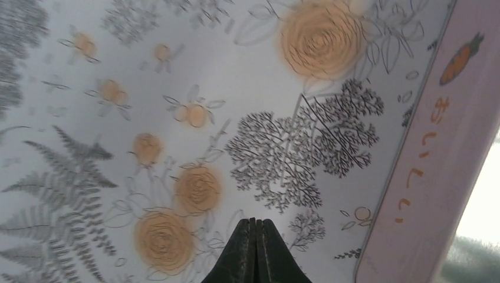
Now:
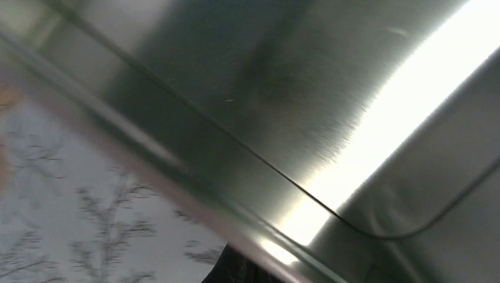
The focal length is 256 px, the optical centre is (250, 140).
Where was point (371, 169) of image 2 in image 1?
out of view
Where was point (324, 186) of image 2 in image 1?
out of view
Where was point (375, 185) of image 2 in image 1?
out of view
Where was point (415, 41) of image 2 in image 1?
out of view
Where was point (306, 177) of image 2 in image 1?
out of view
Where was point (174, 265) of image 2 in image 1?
out of view
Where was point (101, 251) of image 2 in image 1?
out of view
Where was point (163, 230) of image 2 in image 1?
out of view
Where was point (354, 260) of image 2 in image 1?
out of view
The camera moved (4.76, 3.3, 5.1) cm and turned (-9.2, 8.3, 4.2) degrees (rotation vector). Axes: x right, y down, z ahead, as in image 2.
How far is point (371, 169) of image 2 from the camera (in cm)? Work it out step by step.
Match in image 1: out of view, so can't triangulate
Estimated depth ≈ 9.9 cm
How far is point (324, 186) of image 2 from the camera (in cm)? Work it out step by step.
Match in image 1: out of view, so can't triangulate
Estimated depth ≈ 10.1 cm
